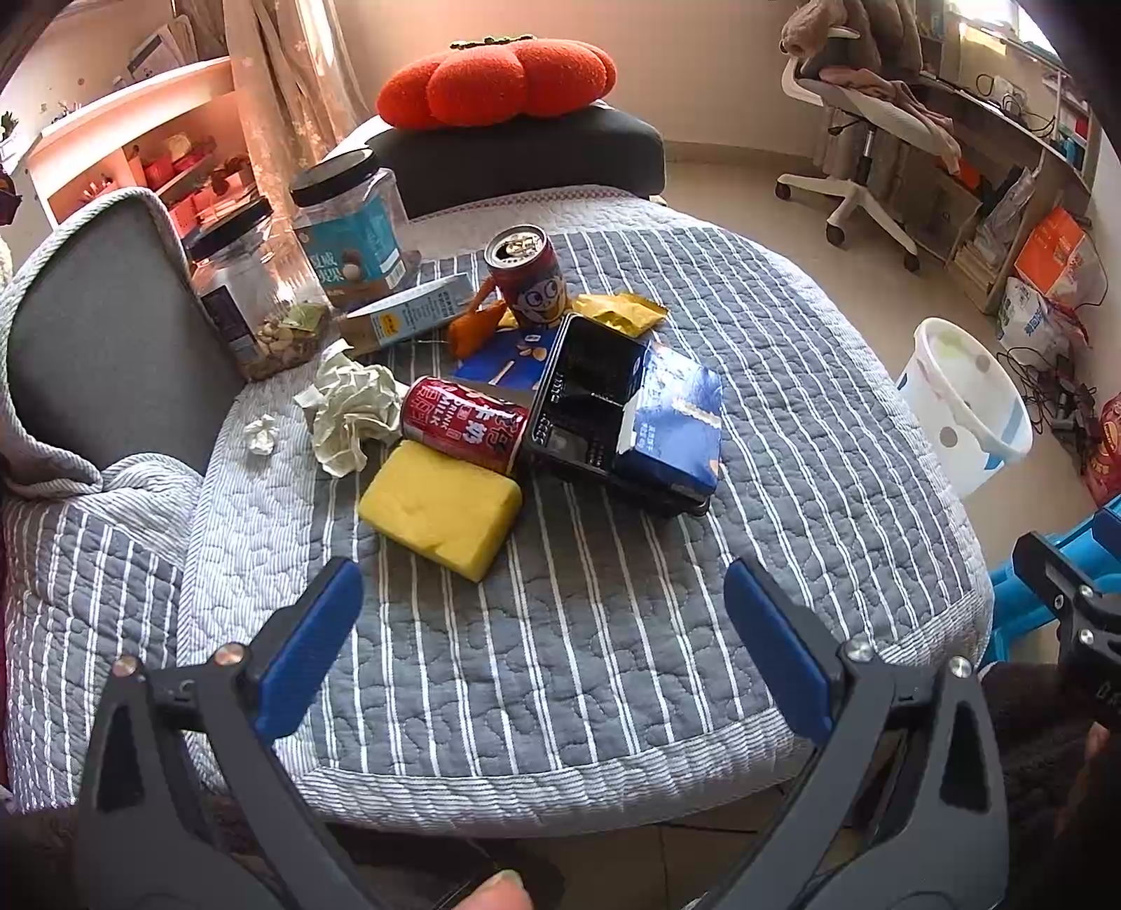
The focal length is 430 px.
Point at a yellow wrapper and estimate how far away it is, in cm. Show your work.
Location: (628, 314)
Edge pixels: (587, 294), (655, 325)
Span in the image = √((655 − 587)² + (325 − 294)²) = 75 px
Real span ≈ 6.6 cm
Distance = focal length × real span / span in the image = 430 × 6.6 / 75 = 37.8 cm
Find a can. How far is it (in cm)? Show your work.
Location: (457, 421)
Edge pixels: (451, 456), (473, 391)
Span in the image = √((473 − 451)² + (456 − 391)²) = 69 px
Real span ≈ 4.4 cm
Distance = focal length × real span / span in the image = 430 × 4.4 / 69 = 27.4 cm
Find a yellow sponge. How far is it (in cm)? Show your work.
Location: (441, 507)
Edge pixels: (416, 552), (462, 460)
Span in the image = √((462 − 416)² + (552 − 460)²) = 103 px
Real span ≈ 6.1 cm
Distance = focal length × real span / span in the image = 430 × 6.1 / 103 = 25.5 cm
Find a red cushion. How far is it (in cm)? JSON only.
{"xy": [539, 77], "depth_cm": 39.8}
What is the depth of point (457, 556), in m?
0.225
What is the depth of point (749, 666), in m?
0.200
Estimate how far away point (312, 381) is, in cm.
36.0
